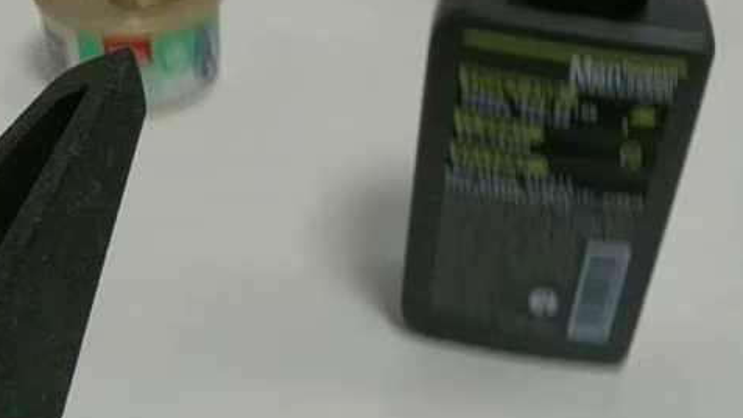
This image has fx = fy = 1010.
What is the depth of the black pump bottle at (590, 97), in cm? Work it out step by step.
Real size ≈ 6.1 cm
Opposite edges: (428, 65), (695, 119)
Apparent size = √((695 − 428)² + (119 − 65)²) = 272 px
Depth = focal length × real size ÷ apparent size = 1010 × 6.1 ÷ 272 = 22.7 cm
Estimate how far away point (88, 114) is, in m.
0.104
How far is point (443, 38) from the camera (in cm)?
22.5
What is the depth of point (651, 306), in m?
0.297
